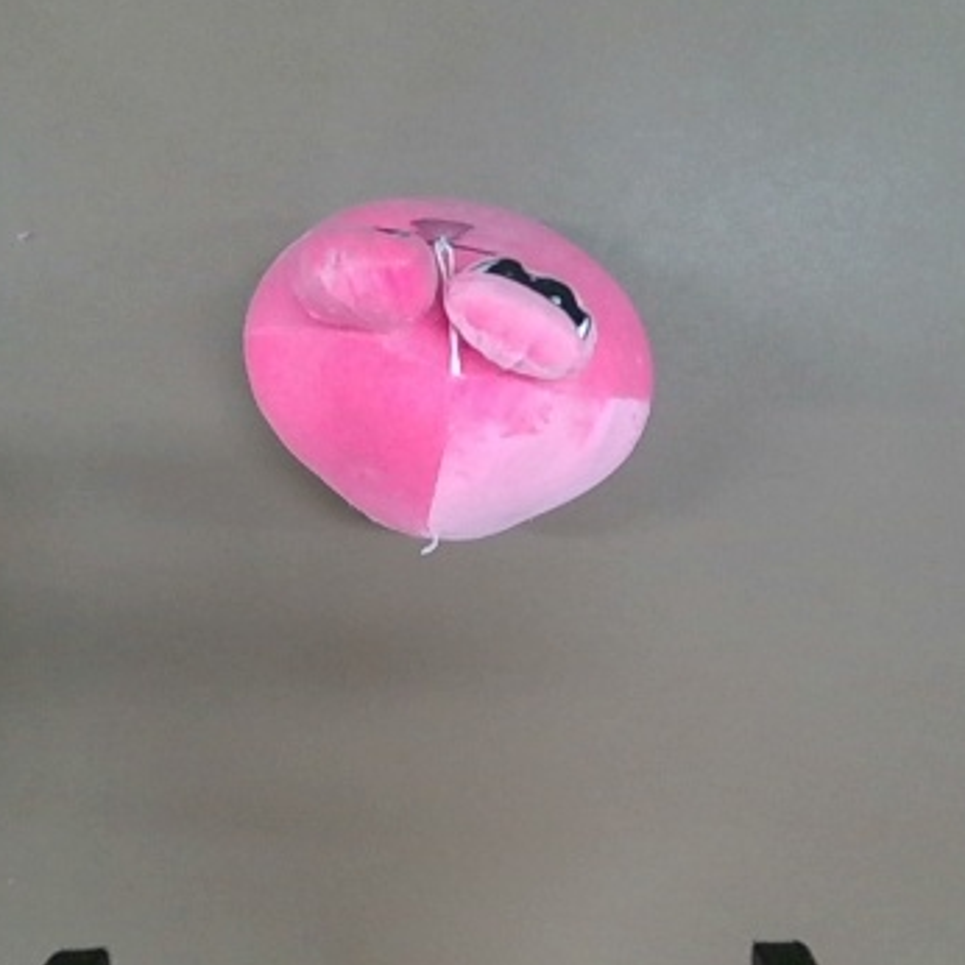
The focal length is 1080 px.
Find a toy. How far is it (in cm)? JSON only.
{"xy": [447, 361], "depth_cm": 41.8}
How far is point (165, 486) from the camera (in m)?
0.59
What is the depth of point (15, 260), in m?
0.56
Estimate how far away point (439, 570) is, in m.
0.59
